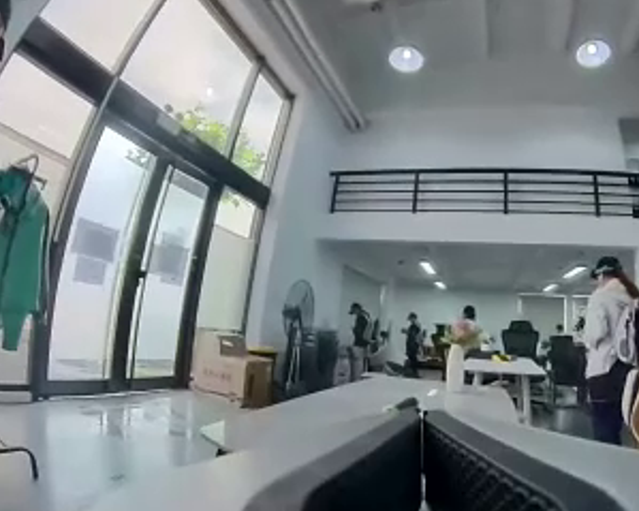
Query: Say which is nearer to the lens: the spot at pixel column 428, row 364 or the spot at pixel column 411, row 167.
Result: spot at pixel column 411, row 167
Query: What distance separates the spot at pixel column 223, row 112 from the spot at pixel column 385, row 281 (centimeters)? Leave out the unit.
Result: 510
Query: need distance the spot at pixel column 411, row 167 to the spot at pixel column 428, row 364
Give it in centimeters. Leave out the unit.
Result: 402
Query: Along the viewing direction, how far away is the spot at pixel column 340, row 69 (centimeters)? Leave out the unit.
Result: 539
